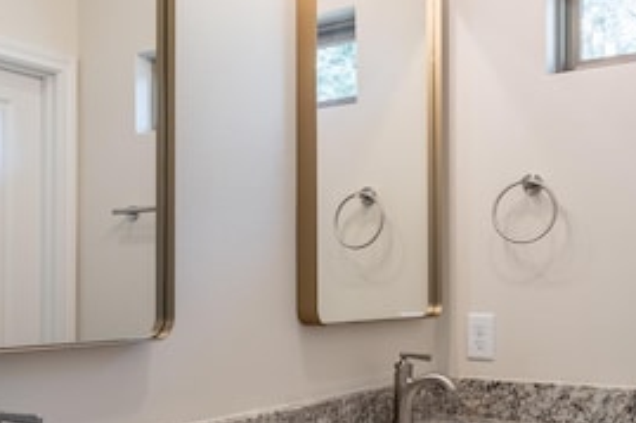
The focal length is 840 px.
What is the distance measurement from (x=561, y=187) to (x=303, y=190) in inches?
28.6

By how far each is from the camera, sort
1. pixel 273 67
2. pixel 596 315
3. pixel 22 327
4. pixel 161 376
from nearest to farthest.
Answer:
pixel 22 327 < pixel 161 376 < pixel 273 67 < pixel 596 315

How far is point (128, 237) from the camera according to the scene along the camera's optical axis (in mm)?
1292

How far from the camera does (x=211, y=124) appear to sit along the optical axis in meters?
1.50

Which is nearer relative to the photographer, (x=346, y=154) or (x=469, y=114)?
(x=346, y=154)

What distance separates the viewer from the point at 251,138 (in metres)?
1.59

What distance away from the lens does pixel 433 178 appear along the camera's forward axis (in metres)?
2.18

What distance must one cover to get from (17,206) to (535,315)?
1.38 meters

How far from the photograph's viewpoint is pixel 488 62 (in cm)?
220

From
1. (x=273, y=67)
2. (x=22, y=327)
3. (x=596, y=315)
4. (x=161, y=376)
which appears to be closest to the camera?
(x=22, y=327)

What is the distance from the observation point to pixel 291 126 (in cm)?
170

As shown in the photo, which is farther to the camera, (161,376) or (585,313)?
(585,313)

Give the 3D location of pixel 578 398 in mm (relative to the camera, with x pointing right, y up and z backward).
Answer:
(622, -450, -2005)

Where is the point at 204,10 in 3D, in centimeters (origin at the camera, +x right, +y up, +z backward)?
(-20, 35, -151)

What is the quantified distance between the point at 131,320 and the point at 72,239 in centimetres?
17

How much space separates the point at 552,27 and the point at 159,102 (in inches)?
46.2

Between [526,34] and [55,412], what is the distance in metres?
1.51

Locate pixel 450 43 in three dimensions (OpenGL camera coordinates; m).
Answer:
(0.35, 0.44, -2.27)

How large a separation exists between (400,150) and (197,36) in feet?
2.35

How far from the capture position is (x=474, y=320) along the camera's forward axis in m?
2.18

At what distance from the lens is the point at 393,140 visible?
2.02 meters

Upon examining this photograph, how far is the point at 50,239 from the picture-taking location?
1166 mm

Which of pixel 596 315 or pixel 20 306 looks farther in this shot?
pixel 596 315
